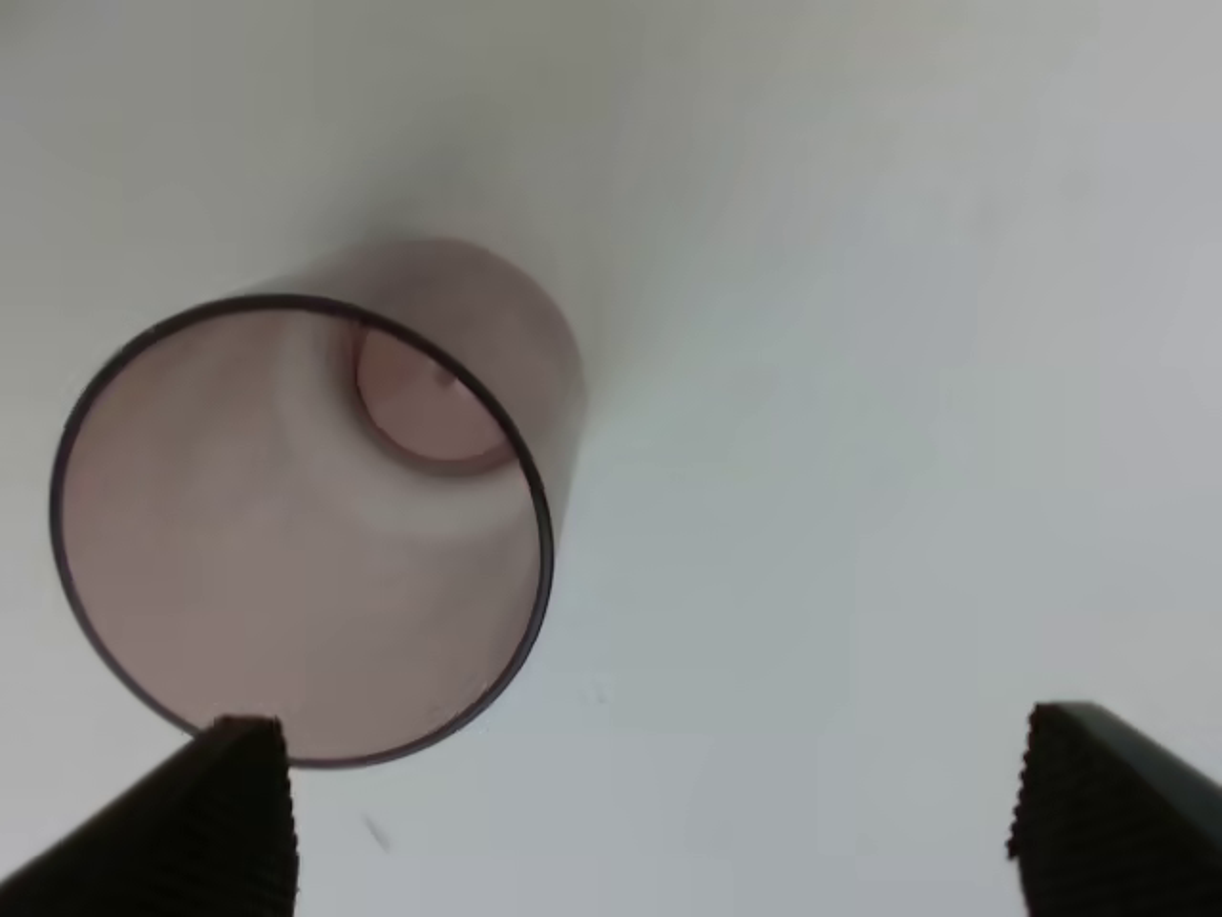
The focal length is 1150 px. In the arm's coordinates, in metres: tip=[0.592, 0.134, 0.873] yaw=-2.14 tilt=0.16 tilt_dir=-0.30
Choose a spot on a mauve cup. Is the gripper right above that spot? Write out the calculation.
Mauve cup: at (329, 405)
Where the gripper would land: (661, 438)
Offset right in the picture ~ -0.076 m
Offset up in the picture ~ 0.008 m
Picture right, in the arm's axes = (cos(yaw), sin(yaw)) = (cos(-2.14), sin(-2.14)) = (-0.539, -0.842)
Picture up, in the arm's axes = (-sin(yaw), cos(yaw)) = (0.842, -0.539)
Move = offset right * picture right + offset up * picture up = -0.076 * (-0.539, -0.842) + 0.008 * (0.842, -0.539) = (0.048, 0.060) m
New position = tip + move = (0.592, 0.134) + (0.048, 0.060) = (0.640, 0.194) m
Distance to move = sqrt(0.048**2 + 0.060**2) = 0.077 m
Lined up (within 0.02 m)? 0.077 >= 0.02, so no
